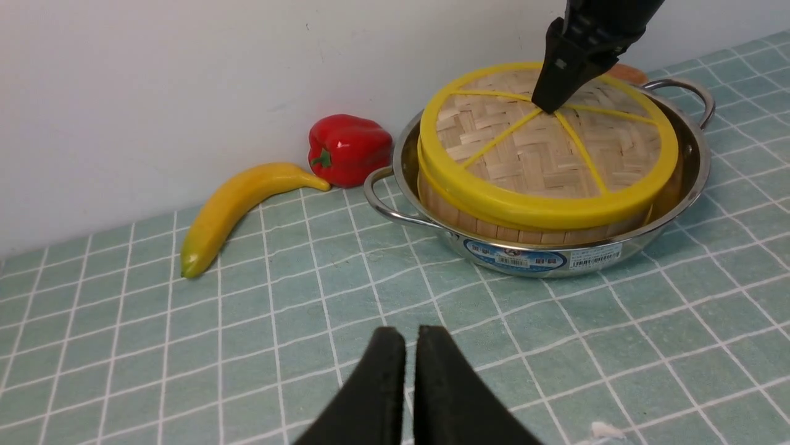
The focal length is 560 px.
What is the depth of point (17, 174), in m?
0.575
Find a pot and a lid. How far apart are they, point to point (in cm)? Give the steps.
Pot: pixel (514, 258), depth ≈ 44.7 cm
Lid: pixel (563, 170), depth ≈ 45.2 cm
Difference in the image plane ≈ 8.2 cm
Depth difference = 45.2 - 44.7 = 0.5 cm
Total distance = sqrt(difference in the image plane^2 + depth difference^2) = sqrt(8.2^2 + 0.5^2) = 8.2 cm
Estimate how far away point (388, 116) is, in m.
0.652
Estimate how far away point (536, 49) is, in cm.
64.5
